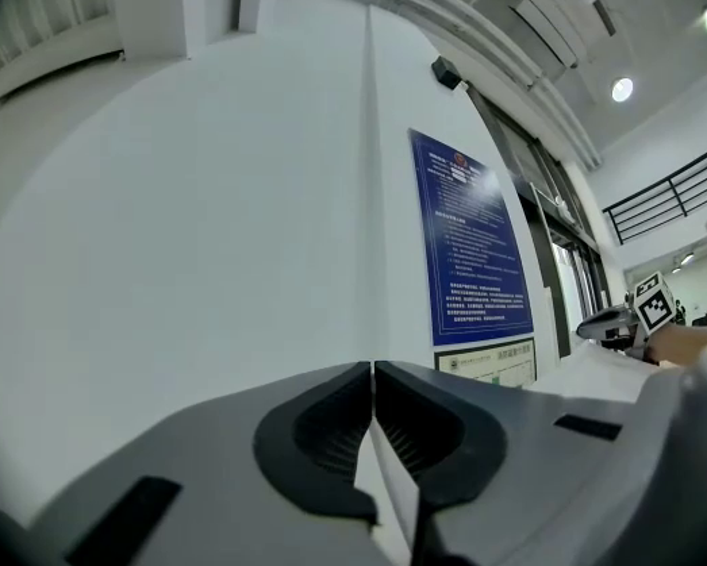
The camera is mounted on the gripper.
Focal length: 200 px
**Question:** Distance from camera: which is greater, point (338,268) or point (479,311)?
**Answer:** point (479,311)

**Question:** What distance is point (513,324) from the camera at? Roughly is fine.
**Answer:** 33 cm

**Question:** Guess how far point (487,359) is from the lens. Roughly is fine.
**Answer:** 30 cm

